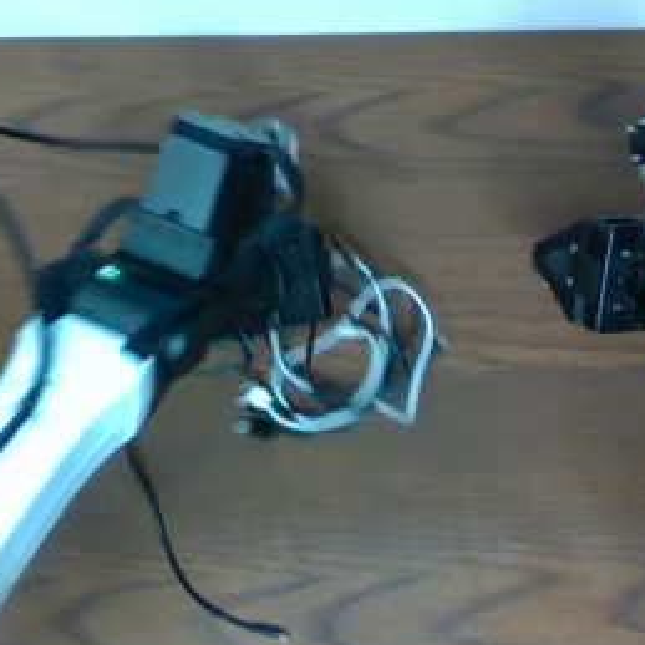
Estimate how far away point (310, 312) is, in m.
0.700
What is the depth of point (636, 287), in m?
0.679
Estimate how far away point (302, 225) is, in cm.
69.1
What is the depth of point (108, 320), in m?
0.546
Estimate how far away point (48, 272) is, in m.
0.579
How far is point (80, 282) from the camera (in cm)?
56.0
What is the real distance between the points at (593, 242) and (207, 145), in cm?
24.9
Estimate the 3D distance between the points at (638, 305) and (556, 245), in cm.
7.8
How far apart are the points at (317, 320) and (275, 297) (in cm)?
2.9
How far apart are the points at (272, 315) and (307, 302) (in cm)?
2.3
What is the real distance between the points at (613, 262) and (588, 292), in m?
0.030
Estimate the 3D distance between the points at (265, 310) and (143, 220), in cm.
11.9
